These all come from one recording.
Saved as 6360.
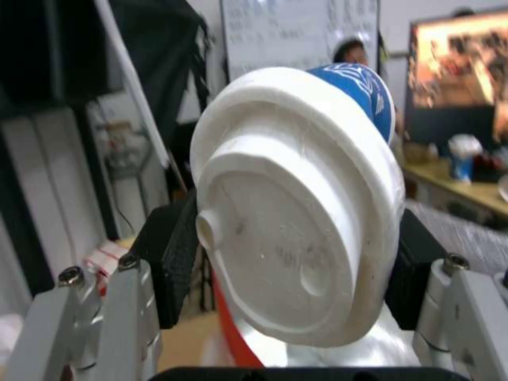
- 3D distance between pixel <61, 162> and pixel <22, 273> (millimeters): 231
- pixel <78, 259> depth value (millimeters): 740
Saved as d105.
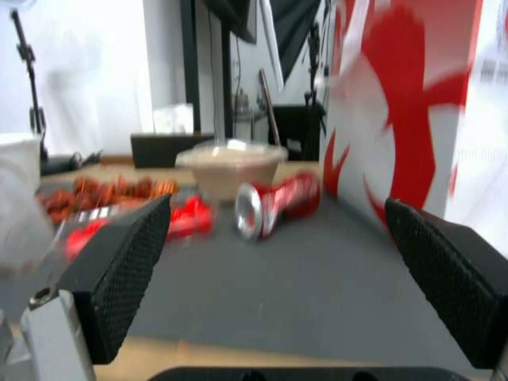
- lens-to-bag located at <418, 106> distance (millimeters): 280
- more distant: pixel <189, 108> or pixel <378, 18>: pixel <189, 108>
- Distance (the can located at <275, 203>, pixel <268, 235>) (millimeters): 35
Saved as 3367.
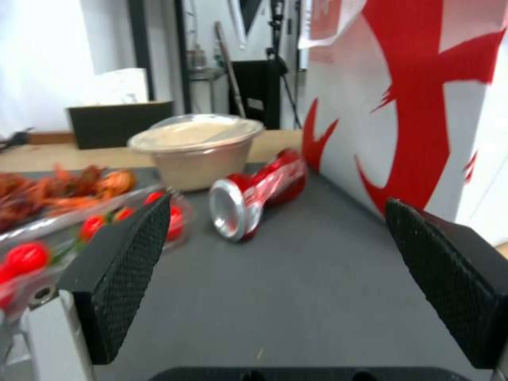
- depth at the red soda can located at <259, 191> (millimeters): 301
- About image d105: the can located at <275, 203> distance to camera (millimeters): 356
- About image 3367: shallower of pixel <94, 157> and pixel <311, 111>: pixel <311, 111>
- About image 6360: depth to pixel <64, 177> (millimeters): 701
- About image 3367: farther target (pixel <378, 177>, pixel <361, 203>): pixel <361, 203>
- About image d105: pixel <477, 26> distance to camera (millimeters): 228
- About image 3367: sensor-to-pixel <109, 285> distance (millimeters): 72
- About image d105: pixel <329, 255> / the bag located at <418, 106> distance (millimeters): 160
